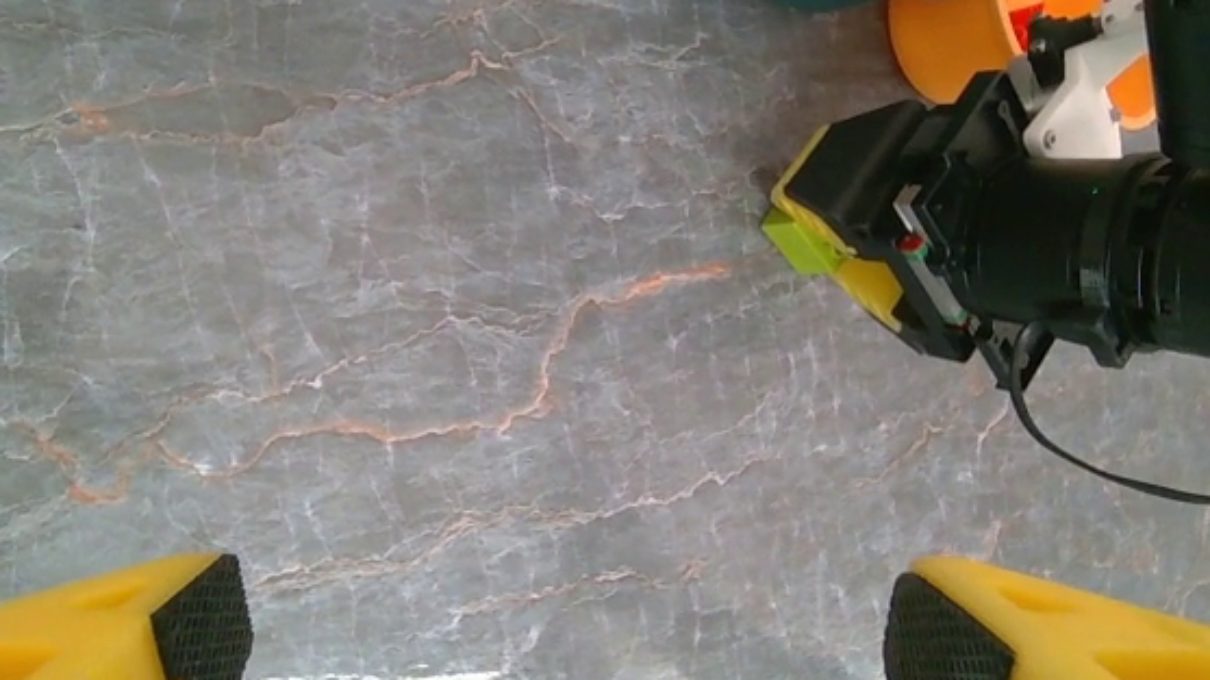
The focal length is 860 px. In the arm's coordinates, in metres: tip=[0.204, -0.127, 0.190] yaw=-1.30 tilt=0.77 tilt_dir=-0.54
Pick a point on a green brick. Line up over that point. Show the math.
Green brick: at (811, 255)
Spot straight below the gripper: (208, 434)
Gap right in the picture: about 0.239 m
Gap up in the picture: about 0.057 m
Picture right, in the arm's axes = (cos(yaw), sin(yaw)) = (cos(-1.30), sin(-1.30)) = (0.267, -0.964)
Picture up, in the arm's axes = (-sin(yaw), cos(yaw)) = (0.964, 0.267)
Move = gap right * picture right + gap up * picture up = 0.239 * (0.267, -0.964) + 0.057 * (0.964, 0.267) = (0.119, -0.215) m
New position = tip + move = (0.204, -0.127) + (0.119, -0.215) = (0.323, -0.342) m
Length of the move = sqrt(0.119^2 + (-0.215)^2) = 0.246 m
Already lined up (within 0.02 m)? 0.246 >= 0.02, so no
